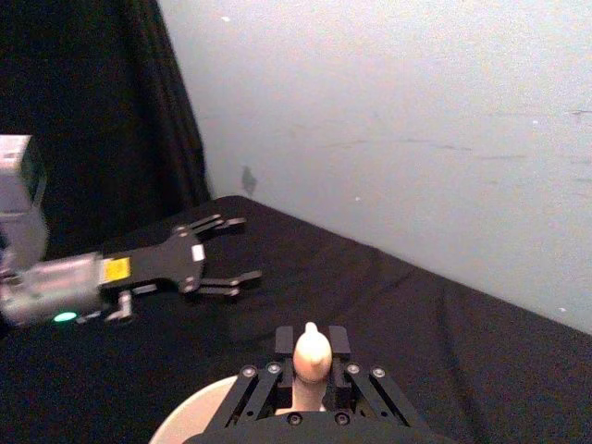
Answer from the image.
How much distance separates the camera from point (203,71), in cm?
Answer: Approximately 79.6 cm.
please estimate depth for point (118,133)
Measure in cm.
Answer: Approximately 86.2 cm.
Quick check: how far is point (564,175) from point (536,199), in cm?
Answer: Approximately 3.5 cm.
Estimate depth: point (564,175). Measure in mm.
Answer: Approximately 336 mm.
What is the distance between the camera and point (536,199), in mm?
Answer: Approximately 363 mm.
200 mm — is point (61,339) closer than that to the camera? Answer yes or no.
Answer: No.
